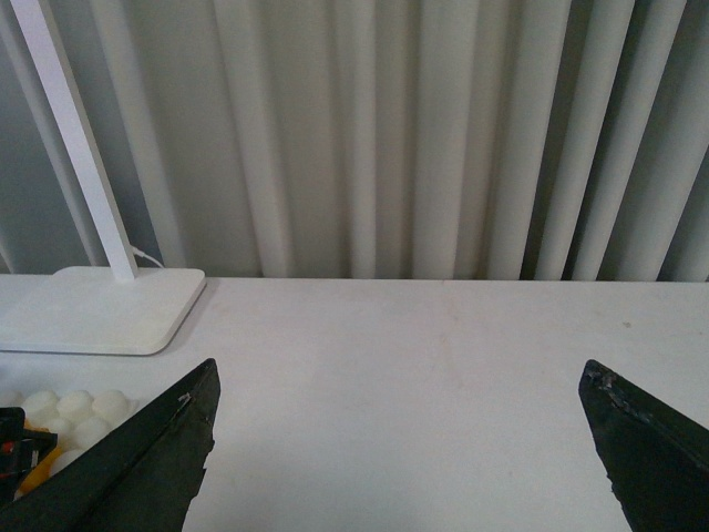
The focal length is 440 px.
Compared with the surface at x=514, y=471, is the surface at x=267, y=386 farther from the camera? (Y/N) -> Y
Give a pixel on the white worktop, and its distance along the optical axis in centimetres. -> x=442, y=365, 45.8 cm
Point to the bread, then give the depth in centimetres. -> The camera can't see the bread from here.
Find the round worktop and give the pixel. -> I can't see the round worktop here.
